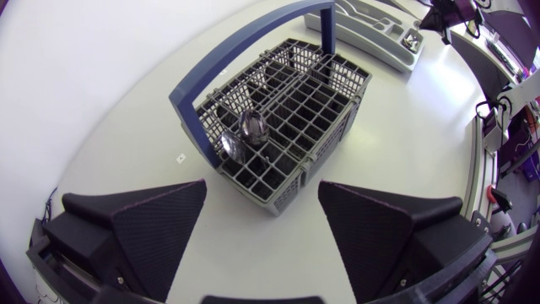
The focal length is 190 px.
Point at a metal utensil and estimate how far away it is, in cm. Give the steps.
Pixel: (251, 122)
Edges: (253, 110), (253, 144)
Span in the image = 144 - 110 = 34 px
True span ~ 3.4 cm
Distance = focal length * true span / span in the image = 190 * 3.4 / 34 = 19.0 cm
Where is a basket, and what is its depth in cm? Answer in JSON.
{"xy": [300, 84], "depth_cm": 22.0}
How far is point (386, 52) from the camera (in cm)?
34.8
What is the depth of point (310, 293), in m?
0.195
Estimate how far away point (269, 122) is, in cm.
20.6
